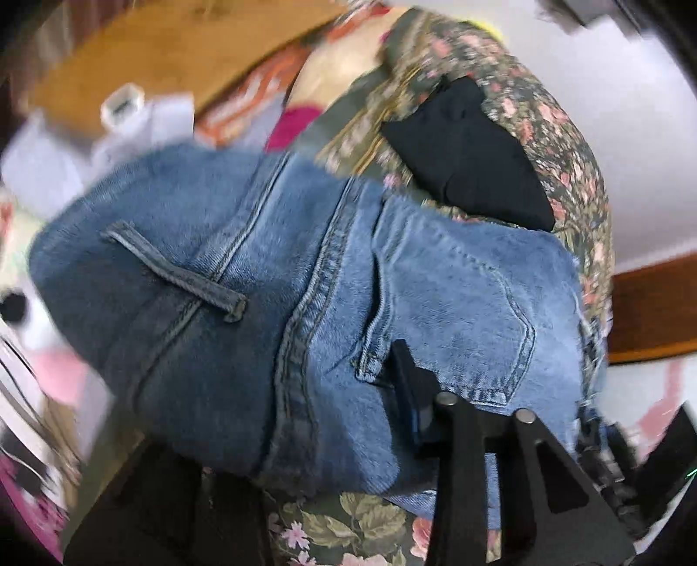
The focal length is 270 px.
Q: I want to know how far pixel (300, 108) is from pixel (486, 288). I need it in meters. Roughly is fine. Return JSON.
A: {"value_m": 0.21}
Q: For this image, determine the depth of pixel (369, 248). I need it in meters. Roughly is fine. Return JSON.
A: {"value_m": 0.13}
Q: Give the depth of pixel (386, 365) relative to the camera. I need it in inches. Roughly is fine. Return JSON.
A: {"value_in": 4}
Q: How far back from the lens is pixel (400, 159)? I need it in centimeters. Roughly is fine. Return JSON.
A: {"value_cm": 26}
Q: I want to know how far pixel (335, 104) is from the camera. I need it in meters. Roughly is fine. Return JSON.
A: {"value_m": 0.20}
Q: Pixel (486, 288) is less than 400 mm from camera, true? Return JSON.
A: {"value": true}
